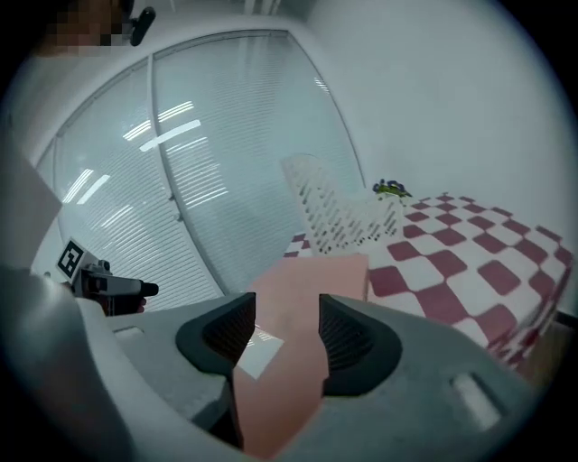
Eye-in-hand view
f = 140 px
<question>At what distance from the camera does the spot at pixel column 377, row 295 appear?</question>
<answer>21 centimetres</answer>
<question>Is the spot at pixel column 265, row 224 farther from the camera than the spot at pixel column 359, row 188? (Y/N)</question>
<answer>N</answer>
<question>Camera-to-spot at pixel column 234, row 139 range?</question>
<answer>58 centimetres</answer>
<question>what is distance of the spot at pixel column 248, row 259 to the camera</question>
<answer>68 centimetres</answer>
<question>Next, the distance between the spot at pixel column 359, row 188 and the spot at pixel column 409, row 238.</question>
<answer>65 centimetres</answer>
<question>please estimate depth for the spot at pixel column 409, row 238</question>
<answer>30 centimetres</answer>
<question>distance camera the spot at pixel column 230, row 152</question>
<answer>58 centimetres</answer>
